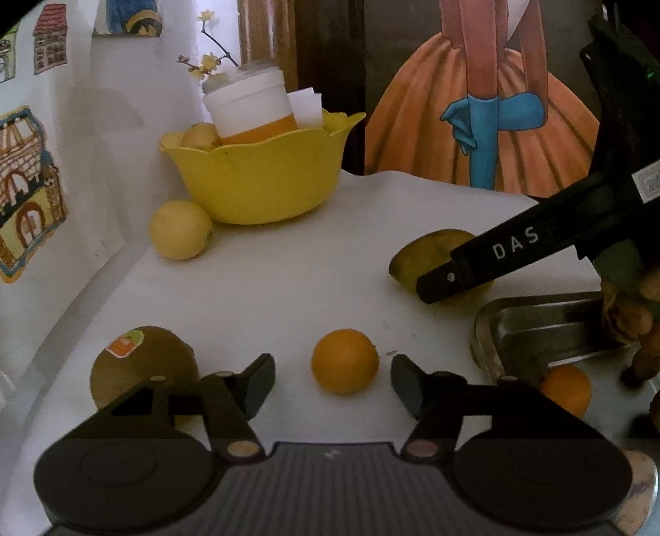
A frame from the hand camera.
Which one's further back, the metal tray or the kiwi @ (152, 350)?
a) the metal tray
b) the kiwi
a
How wide do my fingers need to spread to hold the small round orange fruit @ (345, 358)?
a) 2.0 inches
b) 1.4 inches
b
For this image, determine the depth of the yellow bowl.
a) 9.9 inches
b) 2.1 inches
c) 3.5 inches
d) 5.9 inches
a
